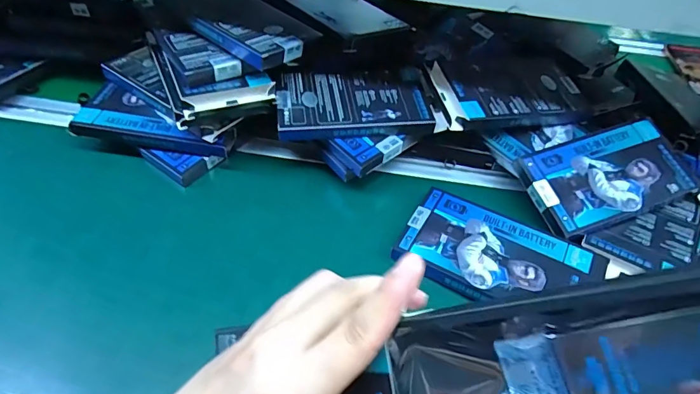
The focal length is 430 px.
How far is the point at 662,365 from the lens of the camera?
160mm

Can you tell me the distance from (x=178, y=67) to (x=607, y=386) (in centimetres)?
42.7

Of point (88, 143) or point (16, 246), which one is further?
point (88, 143)

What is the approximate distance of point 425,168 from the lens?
50.8cm

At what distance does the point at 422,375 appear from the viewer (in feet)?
0.639

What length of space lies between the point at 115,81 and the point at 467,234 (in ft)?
1.394

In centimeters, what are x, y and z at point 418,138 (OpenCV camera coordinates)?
(7.6, -6.5, 48.1)

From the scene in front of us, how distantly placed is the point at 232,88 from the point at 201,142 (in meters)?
0.067

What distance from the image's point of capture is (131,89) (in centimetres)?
49.0

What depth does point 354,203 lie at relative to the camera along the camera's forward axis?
0.493 metres

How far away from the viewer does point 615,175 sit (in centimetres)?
44.8

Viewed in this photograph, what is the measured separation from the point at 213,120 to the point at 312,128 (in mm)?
108

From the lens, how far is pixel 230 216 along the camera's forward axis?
459mm

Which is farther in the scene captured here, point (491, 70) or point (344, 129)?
point (491, 70)

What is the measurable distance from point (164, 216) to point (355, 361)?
324 millimetres

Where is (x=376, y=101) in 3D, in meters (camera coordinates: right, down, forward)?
(0.029, -0.103, 0.469)

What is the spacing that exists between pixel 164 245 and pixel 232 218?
0.237 feet

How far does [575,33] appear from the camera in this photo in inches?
22.50

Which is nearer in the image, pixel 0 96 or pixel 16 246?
pixel 16 246

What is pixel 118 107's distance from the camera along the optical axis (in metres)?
0.481

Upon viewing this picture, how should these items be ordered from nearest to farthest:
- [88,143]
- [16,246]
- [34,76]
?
[16,246] → [88,143] → [34,76]

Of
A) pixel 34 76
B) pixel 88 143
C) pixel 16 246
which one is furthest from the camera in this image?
pixel 34 76

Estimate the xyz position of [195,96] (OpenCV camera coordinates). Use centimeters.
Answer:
(-15.2, -9.9, 42.5)
